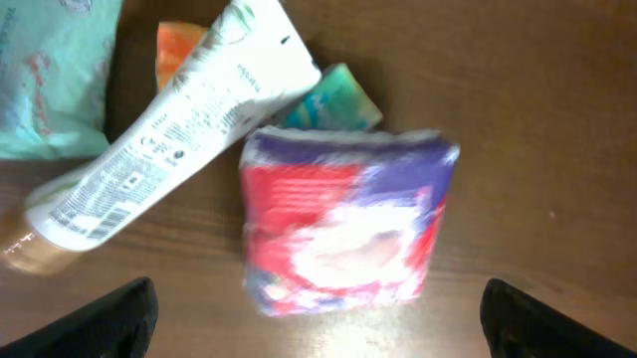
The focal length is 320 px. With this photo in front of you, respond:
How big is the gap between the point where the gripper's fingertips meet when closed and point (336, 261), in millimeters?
111

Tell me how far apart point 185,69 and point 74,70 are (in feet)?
0.228

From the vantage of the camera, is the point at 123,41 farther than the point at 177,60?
Yes

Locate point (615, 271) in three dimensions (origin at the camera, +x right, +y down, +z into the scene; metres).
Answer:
(0.340, 0.107, 0.363)

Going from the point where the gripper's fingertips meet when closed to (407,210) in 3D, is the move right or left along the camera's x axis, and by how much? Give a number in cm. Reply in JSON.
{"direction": "right", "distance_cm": 5.6}

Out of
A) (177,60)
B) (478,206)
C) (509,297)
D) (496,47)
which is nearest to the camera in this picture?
(509,297)

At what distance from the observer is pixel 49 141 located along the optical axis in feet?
0.601

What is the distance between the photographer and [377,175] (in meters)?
0.180

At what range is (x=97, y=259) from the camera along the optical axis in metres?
0.233

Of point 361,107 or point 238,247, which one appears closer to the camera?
point 361,107

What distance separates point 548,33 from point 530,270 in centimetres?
23.2

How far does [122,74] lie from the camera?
21.7cm

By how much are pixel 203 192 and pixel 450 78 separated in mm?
223

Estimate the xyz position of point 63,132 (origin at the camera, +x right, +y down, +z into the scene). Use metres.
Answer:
(-0.146, -0.026, 0.185)

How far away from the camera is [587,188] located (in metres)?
0.332

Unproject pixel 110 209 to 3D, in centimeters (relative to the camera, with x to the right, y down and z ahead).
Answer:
(-11.8, 1.8, 18.5)

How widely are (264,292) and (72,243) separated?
0.383ft

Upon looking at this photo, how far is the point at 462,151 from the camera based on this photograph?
0.289 m

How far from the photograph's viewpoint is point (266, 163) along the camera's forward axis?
0.565 feet

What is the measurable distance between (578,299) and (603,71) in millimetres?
245

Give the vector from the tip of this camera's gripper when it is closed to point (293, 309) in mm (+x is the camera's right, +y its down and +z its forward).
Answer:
(-15, 53, 120)

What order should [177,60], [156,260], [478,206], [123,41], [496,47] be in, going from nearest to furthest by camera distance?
[177,60] → [123,41] → [156,260] → [496,47] → [478,206]

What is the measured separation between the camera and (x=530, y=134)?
0.303 meters

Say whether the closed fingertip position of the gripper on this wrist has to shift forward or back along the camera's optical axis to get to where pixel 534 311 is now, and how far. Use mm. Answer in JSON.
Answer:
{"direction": "back", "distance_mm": 22}

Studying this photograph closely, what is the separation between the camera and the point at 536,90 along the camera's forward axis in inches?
11.67

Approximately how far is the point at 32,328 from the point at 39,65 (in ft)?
0.613

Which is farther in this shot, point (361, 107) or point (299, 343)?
point (299, 343)
